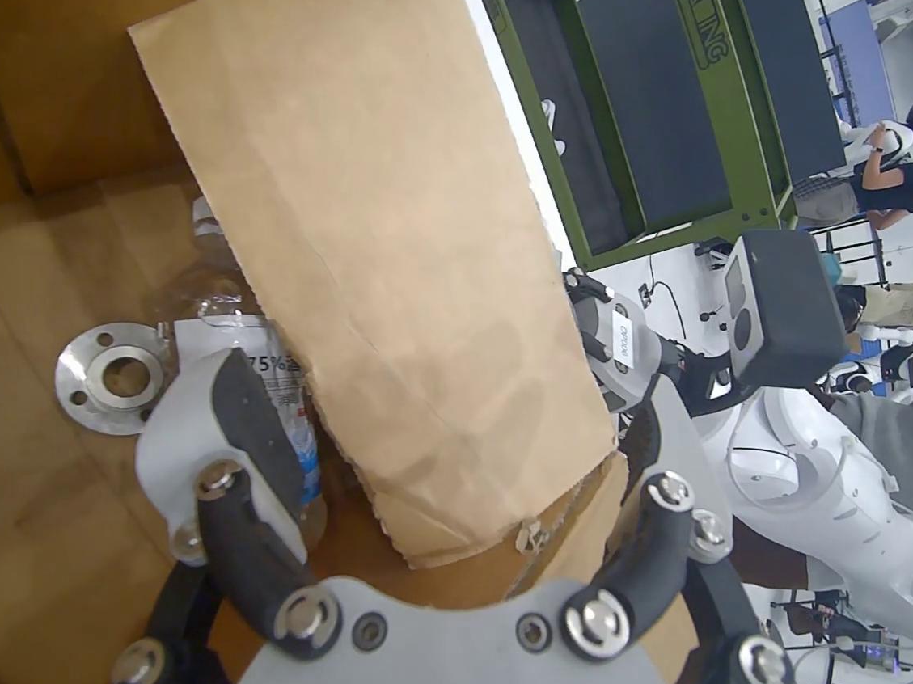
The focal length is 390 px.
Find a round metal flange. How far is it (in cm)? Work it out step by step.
Position in the image: (98, 407)
Edges: (105, 433), (113, 323)
Span in pixels = sqrt((113 - 105)^2 + (433 - 323)^2) = 110 px
Real span ≈ 5.5 cm
Depth = focal length * real span / span in pixels = 390 * 5.5 / 110 = 19.5 cm
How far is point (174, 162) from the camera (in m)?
0.207
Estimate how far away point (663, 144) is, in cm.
102.7
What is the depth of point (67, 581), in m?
0.171
